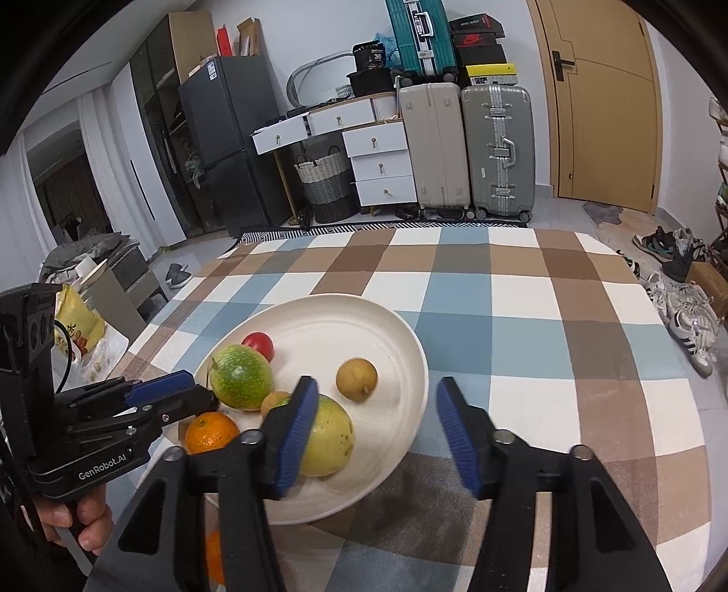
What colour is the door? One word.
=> Tan
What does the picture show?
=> Black grippers are working around a plate of fruit on a checked tablecloth, with suitcases, drawers and a fridge in the room behind.
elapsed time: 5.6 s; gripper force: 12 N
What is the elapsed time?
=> 5.6 s
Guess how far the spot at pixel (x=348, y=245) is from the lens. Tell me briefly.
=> Roughly 0.5 metres from the viewpoint.
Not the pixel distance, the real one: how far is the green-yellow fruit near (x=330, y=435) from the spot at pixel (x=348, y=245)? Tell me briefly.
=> Around 0.4 metres.
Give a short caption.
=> Grippers at a fruit plate
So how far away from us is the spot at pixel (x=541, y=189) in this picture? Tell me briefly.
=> It's about 1.9 metres away.
